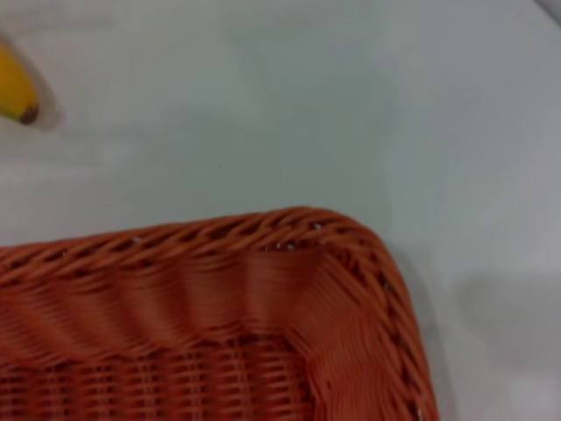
From the camera, how far is point x=272, y=195 in mm? Format: JSON
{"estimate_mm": 309}
Work out how far point x=168, y=247 is from point x=272, y=195. (Unit: mm) Format: JSON
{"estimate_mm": 110}
What depth does the camera see the orange basket near x=264, y=299 at in mm? Format: JSON
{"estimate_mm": 252}
Please verify whether the lens is less than 300 millimeters from point x=308, y=248. Format: JSON
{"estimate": true}
